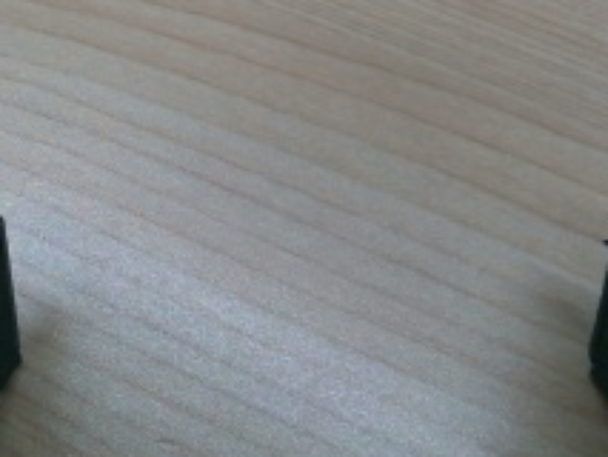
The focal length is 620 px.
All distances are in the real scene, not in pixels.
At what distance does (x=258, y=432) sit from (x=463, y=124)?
6.9 cm

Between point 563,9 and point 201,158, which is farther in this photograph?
point 563,9

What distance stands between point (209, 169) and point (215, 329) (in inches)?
1.18

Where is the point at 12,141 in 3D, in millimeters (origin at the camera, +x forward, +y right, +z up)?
(113, -56, 17)

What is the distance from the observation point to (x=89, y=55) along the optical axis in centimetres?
12.2

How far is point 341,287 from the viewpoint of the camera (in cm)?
10.8

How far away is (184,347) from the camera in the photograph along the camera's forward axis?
0.334 ft

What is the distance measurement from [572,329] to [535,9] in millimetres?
69

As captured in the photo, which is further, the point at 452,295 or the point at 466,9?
the point at 466,9

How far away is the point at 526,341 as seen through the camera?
0.107 m

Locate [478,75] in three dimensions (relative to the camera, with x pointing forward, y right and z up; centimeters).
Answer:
(12.7, 3.5, 3.1)

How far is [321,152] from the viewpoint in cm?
11.8

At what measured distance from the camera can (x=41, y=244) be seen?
4.19 inches

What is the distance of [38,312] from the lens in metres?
0.102

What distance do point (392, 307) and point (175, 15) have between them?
0.074 m

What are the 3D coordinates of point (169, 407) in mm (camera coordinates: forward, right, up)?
(98, -21, -28)

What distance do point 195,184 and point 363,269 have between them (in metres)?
0.034

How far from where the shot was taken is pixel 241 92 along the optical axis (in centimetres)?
12.2

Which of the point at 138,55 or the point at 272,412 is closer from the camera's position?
the point at 272,412

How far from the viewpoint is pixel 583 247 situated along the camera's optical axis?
114 millimetres
